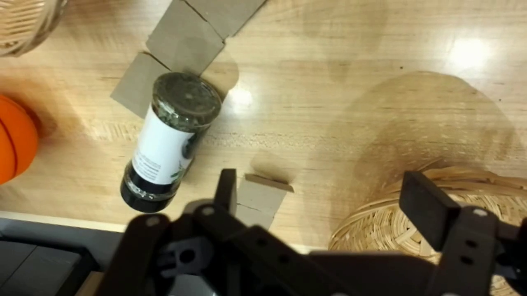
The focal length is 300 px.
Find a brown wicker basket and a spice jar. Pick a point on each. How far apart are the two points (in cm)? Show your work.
Brown wicker basket: pixel (371, 230), depth ≈ 28.0 cm
Spice jar: pixel (164, 144), depth ≈ 21.2 cm
Gap in the image plane ≈ 18.7 cm
Depth gap = 28.0 − 21.2 = 6.8 cm
Total distance = √(gap in the image plane² + depth gap²) = √(18.7² + 6.8²) = 19.9 cm
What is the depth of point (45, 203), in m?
0.39
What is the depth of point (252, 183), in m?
0.28
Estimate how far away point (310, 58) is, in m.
0.21
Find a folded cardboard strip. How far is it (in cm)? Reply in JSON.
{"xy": [185, 38], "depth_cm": 21.5}
